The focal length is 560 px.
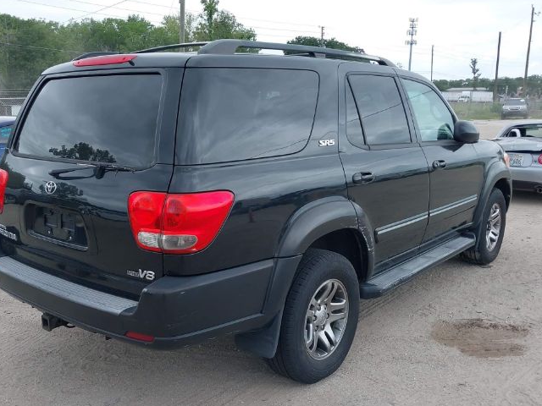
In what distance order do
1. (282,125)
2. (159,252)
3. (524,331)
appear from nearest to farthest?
(159,252) < (282,125) < (524,331)

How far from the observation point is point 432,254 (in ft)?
15.6

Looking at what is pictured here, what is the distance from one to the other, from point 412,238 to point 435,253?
0.47 metres

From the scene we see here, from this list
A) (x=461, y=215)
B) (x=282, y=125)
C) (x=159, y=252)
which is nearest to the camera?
(x=159, y=252)

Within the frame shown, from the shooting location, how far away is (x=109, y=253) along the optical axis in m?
2.87

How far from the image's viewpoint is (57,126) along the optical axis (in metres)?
3.32

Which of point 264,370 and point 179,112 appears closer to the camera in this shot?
point 179,112

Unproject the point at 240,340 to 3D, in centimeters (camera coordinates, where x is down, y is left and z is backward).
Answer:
(78, 17, -320)

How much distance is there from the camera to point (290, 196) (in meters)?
3.13

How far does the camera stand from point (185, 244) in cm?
267

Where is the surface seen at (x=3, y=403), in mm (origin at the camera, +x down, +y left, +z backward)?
(1172, 1555, -3190)

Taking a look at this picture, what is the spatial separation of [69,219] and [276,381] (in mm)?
1624

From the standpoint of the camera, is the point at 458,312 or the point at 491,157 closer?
the point at 458,312

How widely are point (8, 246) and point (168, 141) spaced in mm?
1563

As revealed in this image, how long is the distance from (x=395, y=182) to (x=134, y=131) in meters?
1.99

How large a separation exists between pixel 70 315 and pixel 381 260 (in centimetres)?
221

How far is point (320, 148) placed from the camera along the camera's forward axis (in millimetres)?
3459

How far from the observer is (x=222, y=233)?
9.09 feet

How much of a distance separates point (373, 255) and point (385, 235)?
0.74 feet

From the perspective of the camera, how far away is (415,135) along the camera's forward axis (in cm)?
451

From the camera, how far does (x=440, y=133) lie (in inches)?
194

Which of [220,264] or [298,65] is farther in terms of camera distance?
[298,65]

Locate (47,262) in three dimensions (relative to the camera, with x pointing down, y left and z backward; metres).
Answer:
(0.35, 1.32, -3.26)
